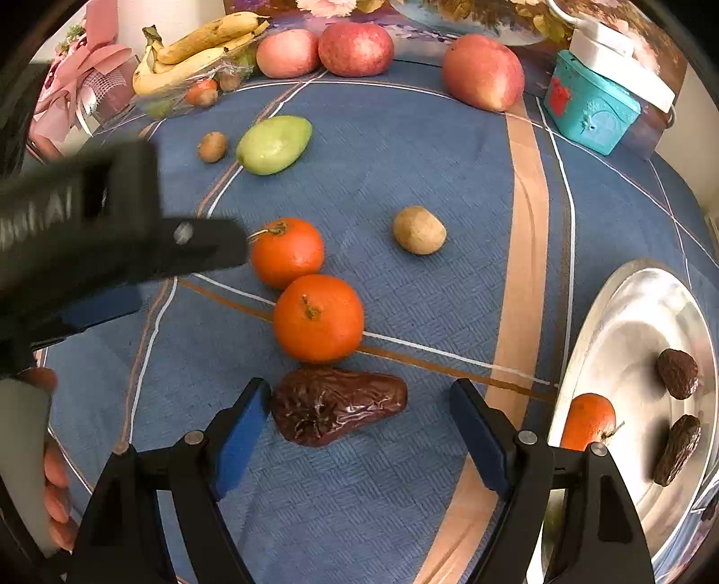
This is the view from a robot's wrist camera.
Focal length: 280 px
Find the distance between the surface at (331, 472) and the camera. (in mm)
113 mm
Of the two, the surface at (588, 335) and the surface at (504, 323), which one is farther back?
the surface at (504, 323)
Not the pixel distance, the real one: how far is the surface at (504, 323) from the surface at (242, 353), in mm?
135 mm
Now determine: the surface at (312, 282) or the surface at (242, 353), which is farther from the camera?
the surface at (242, 353)
